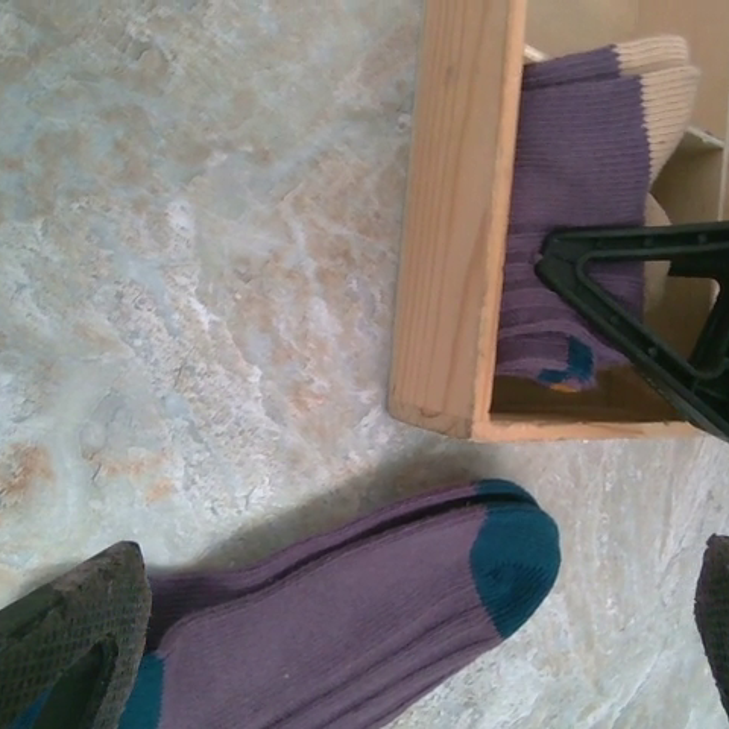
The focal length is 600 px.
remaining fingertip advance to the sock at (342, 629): 6.6 cm.
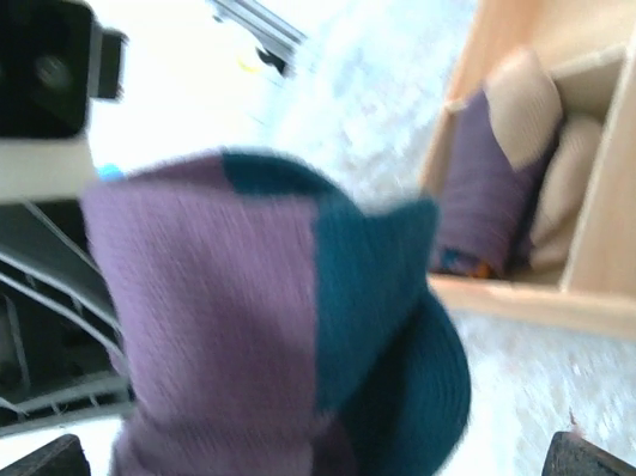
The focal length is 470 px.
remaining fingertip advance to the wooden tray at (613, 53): 15.7 cm.
